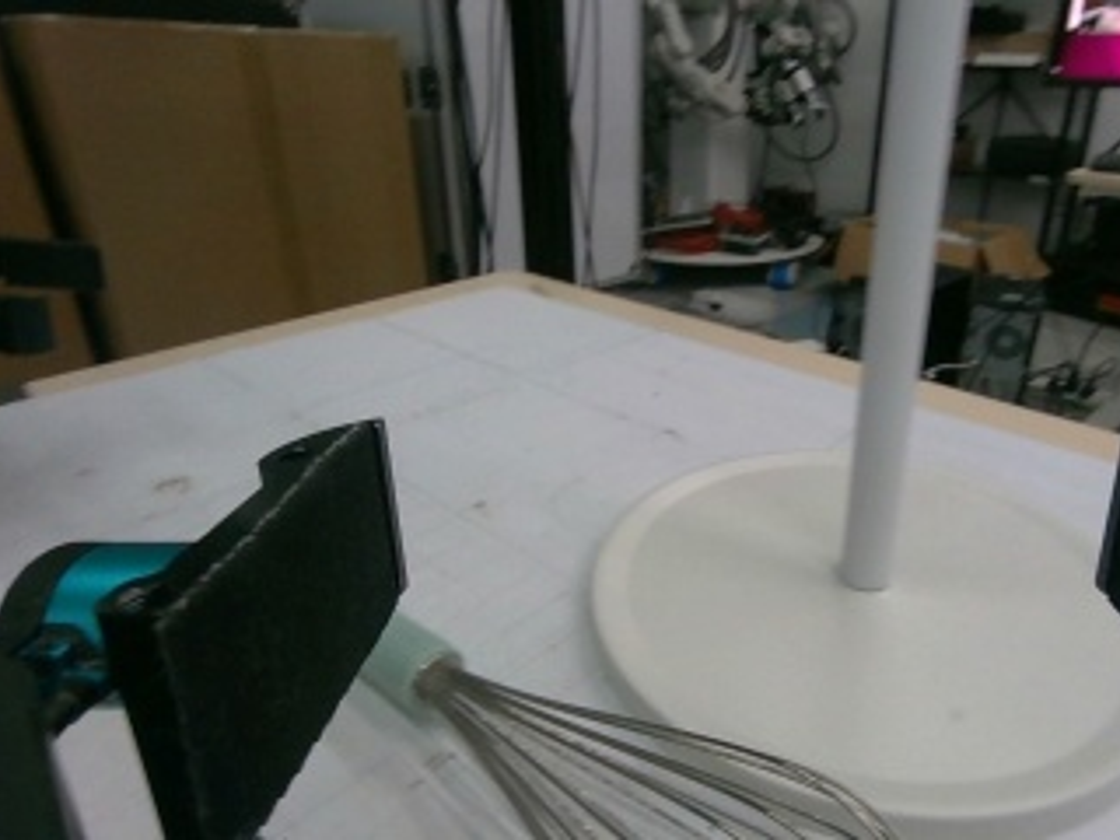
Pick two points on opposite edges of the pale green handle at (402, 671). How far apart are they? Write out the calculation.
Actual size ≈ 2.3 cm
Endpoints: (385, 694), (430, 636)
Apparent size = √((430 - 385)² + (694 - 636)²) = 73 px
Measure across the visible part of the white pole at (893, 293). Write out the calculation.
Actual size ≈ 1.8 cm
Endpoints: (869, 291), (928, 297)
Apparent size = √((928 - 869)² + (297 - 291)²) = 59 px
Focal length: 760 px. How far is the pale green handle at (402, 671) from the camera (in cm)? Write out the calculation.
Depth = focal length × actual size / apparent size = 760 × 2.3 / 73 = 23.9 cm
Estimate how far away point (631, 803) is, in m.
0.215
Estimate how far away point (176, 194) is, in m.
1.654
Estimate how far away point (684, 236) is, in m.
3.034
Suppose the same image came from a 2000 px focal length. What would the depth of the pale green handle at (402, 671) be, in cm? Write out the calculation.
Depth = focal length × actual size / apparent size = 2000 × 2.3 / 73 = 63.0 cm
